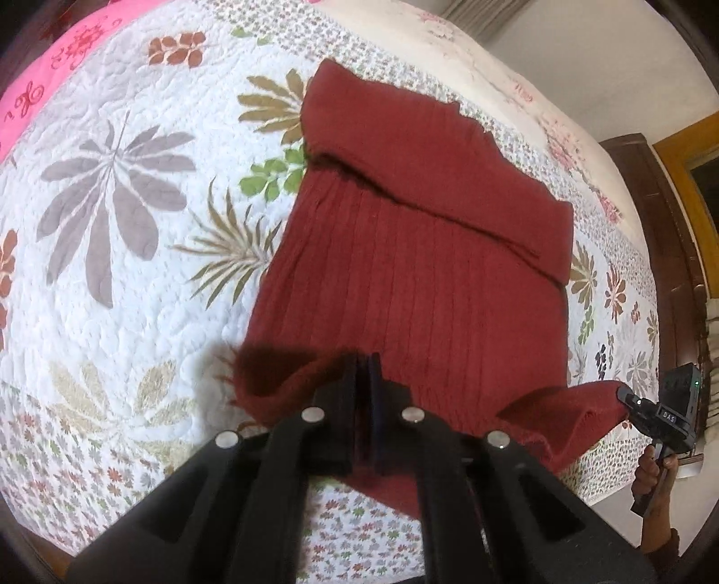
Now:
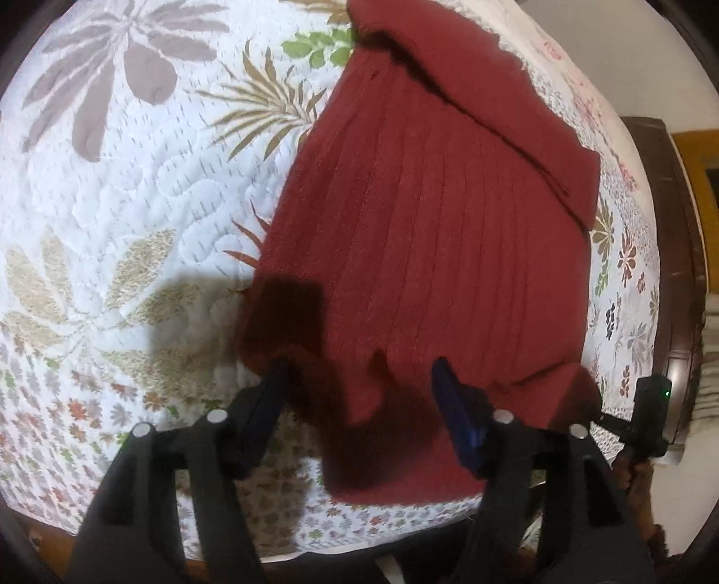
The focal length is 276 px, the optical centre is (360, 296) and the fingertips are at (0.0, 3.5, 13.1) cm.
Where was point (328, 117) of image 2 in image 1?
[283, 250]
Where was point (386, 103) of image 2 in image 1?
[334, 226]
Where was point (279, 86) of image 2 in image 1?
[239, 231]
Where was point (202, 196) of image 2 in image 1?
[191, 336]
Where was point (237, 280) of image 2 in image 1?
[224, 395]
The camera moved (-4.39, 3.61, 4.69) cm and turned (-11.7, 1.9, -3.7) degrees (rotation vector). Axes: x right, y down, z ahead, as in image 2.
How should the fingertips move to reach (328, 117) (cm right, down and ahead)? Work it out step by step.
Match in image 1: (283, 250)
Lens distortion: too large to triangulate
Depth by eye ≈ 14.5 cm
Right of the camera ≈ -2.0 cm
Down from the camera ≈ -11.2 cm
Offset = (right, down, depth) − fingertips = (-2.0, -11.2, 14.5) − (0.0, 3.5, 13.1) = (-2.0, -14.7, 1.4) cm
Between the fingers? no
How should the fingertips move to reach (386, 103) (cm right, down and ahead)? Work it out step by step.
Match in image 1: (334, 226)
Lens distortion: too large to triangulate
Depth by eye ≈ 16.6 cm
Right of the camera ≈ 1.9 cm
Down from the camera ≈ -14.1 cm
Offset = (right, down, depth) − fingertips = (1.9, -14.1, 16.6) − (0.0, 3.5, 13.1) = (1.9, -17.6, 3.5) cm
Between the fingers? no
